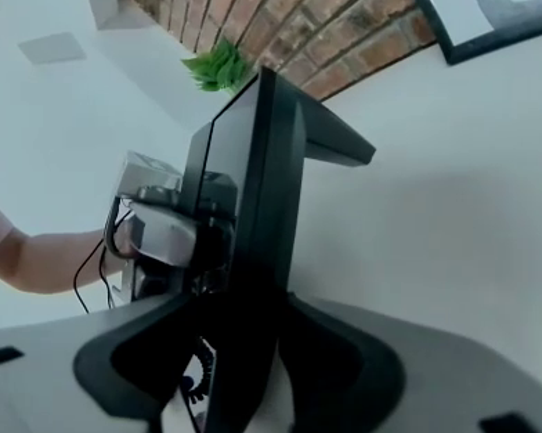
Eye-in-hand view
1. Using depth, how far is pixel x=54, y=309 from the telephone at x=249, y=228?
882 mm
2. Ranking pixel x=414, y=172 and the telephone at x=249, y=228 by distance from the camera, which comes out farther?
pixel x=414, y=172
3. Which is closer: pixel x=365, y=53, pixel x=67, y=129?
pixel x=365, y=53
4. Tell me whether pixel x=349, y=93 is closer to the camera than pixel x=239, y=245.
nope
